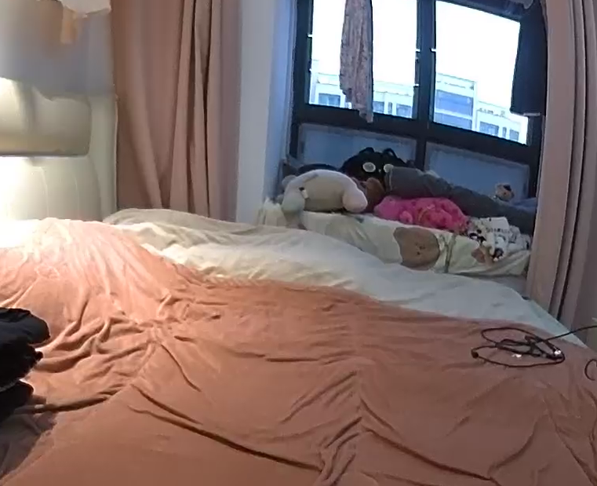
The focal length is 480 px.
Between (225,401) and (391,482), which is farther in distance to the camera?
(225,401)

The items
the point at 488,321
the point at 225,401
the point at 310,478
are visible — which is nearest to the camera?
the point at 310,478

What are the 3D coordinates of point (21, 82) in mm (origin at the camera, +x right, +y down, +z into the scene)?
(-856, -583, 1338)

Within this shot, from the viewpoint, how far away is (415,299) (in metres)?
1.347

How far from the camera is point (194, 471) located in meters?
0.471

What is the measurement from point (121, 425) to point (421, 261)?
4.965 ft

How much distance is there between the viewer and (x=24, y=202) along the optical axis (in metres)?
1.262

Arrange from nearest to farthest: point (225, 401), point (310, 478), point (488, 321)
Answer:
point (310, 478) → point (225, 401) → point (488, 321)

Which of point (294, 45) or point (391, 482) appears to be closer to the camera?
point (391, 482)

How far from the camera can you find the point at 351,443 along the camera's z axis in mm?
579

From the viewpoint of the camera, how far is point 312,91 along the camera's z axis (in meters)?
2.619

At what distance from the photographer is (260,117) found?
6.206ft

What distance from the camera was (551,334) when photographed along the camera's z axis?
120.7cm

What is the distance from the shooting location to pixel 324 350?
870mm

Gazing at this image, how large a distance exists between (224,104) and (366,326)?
1.149 metres

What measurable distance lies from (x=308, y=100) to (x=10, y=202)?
1.810 metres

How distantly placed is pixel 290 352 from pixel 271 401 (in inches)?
7.10

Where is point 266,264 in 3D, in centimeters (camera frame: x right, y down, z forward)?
(-8.6, 5.9, 128.6)

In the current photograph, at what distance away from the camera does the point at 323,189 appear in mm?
1901

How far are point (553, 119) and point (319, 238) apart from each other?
3.577ft

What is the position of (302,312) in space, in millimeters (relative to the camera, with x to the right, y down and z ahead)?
(9, 155, 1084)

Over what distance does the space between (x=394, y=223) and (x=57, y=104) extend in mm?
1351
